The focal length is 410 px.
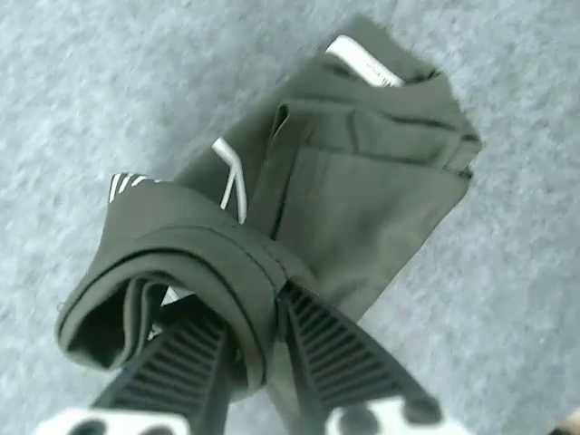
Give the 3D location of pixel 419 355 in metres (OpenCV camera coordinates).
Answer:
(0.078, 0.083, 0.247)

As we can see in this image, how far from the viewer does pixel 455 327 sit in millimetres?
246

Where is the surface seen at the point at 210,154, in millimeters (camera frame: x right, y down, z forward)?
(-46, -38, 241)

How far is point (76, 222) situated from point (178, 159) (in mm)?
74

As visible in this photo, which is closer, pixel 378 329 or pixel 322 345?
pixel 322 345

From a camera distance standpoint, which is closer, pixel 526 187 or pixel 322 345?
pixel 322 345

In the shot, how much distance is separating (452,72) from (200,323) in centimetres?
21.2

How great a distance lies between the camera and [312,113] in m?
0.229

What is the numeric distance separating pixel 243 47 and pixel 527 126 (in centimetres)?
17.4

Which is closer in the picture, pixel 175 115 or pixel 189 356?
pixel 189 356

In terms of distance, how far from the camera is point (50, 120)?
252mm

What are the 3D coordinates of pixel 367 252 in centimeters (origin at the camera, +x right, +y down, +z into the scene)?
(4.2, 1.8, 21.6)

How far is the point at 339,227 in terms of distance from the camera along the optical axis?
217mm

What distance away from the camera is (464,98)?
242 millimetres

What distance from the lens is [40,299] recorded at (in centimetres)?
25.5

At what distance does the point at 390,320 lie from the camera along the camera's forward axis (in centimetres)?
24.7

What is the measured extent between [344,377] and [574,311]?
0.725 feet

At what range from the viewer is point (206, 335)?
0.102 m

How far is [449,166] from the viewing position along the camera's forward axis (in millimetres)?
215

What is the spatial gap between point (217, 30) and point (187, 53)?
0.076ft

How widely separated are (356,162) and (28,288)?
0.214 meters
